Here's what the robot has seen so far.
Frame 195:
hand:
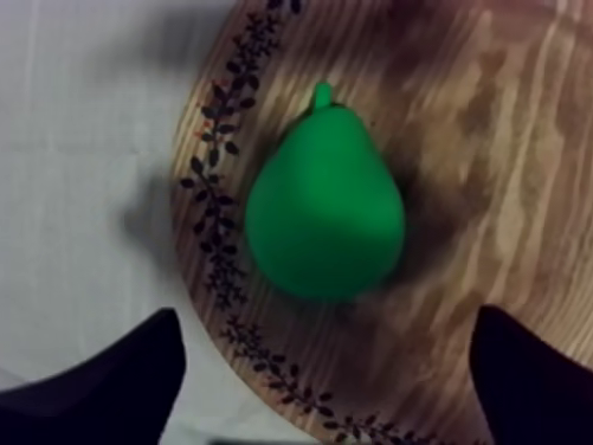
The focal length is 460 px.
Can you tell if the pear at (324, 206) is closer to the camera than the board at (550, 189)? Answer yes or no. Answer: Yes.
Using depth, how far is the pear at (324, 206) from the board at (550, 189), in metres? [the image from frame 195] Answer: About 0.120 m apart.
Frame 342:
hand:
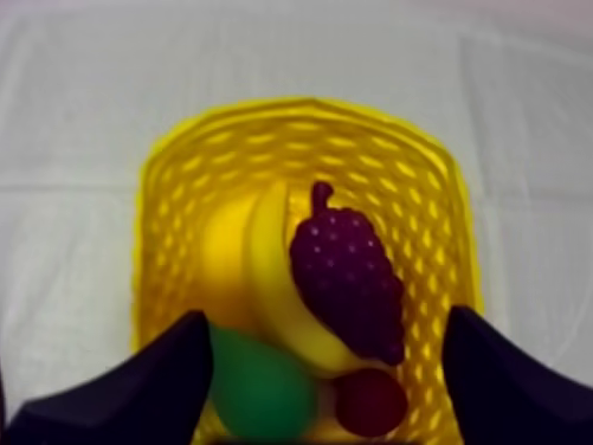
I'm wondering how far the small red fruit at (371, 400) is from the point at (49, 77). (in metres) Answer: Roughly 0.376 m in a straight line.
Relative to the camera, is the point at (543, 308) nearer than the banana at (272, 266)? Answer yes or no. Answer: No.
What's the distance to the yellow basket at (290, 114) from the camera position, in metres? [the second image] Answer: Maybe 0.258 m.
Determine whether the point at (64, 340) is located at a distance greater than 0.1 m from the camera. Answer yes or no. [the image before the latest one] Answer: Yes.
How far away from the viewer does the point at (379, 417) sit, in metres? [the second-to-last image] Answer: About 0.237 m from the camera.
